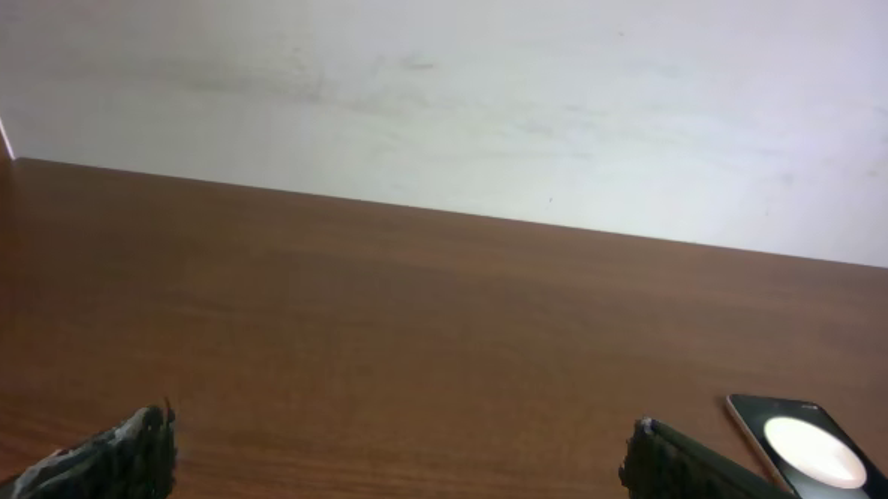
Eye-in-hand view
the phone lateral position vs fingertips:
Right: 26.8 centimeters.
Camera frame vertical offset sign from the tool axis for the phone:
Down.
